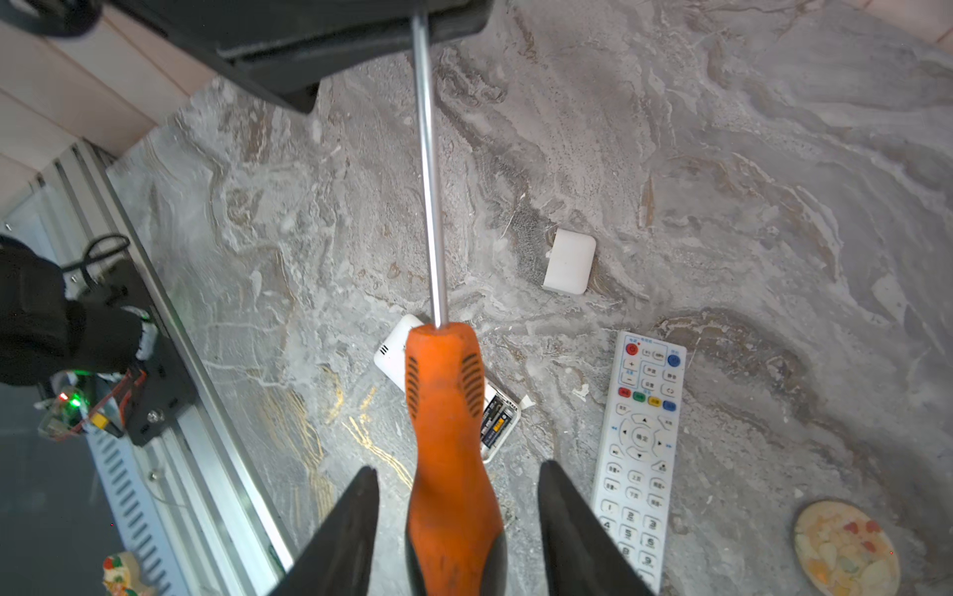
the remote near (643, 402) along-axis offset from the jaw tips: 13cm
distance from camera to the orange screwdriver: 8cm
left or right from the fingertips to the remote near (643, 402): right
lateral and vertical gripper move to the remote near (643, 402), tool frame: 14cm to the right, 9cm down
